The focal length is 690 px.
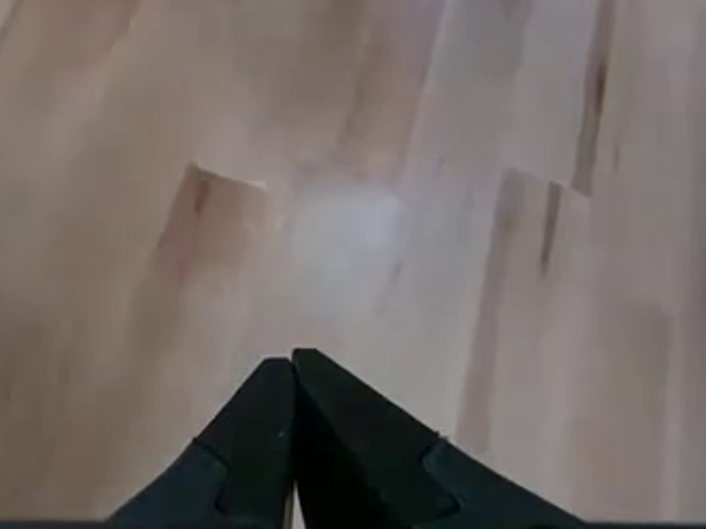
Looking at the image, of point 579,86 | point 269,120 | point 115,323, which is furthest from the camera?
point 579,86

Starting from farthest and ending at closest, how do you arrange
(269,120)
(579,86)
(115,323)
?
(579,86) > (269,120) > (115,323)

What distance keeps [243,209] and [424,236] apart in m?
0.076

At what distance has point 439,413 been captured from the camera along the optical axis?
0.270 m

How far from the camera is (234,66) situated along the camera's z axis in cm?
29.0

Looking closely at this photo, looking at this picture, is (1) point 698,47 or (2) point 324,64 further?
(1) point 698,47

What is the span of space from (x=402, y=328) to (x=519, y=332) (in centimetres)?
5.0

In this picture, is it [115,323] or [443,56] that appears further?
[443,56]

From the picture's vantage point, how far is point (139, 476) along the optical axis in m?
0.225

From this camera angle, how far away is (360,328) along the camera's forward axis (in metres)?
0.270

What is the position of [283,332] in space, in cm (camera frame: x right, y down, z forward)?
(-2.7, 2.6, 25.9)

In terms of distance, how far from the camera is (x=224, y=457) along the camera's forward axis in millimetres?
68

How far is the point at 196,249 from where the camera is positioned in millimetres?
258

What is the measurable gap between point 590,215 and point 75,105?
0.226 metres

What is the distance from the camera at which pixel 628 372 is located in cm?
30.4

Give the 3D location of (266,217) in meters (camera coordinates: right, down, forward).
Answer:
(-0.035, -0.018, 0.272)

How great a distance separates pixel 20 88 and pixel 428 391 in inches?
7.84

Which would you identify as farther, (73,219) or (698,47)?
(698,47)

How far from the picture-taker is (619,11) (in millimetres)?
375

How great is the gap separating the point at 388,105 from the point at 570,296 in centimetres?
11.2

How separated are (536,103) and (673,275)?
0.318ft

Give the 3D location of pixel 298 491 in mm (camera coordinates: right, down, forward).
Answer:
(-8, 31, 94)

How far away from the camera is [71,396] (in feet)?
0.740
